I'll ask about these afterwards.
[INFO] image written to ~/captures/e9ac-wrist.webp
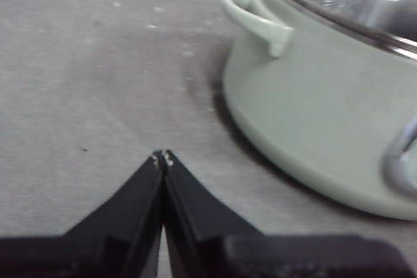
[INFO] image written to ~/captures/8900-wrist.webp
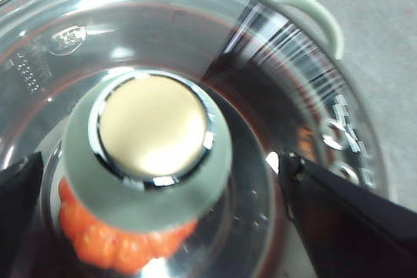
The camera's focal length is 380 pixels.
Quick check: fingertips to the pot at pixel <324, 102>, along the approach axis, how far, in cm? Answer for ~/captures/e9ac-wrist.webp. 13 centimeters
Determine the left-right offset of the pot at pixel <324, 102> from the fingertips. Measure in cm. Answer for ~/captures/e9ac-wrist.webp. right by 11 centimeters
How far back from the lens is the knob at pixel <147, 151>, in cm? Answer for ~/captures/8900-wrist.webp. 14 centimeters
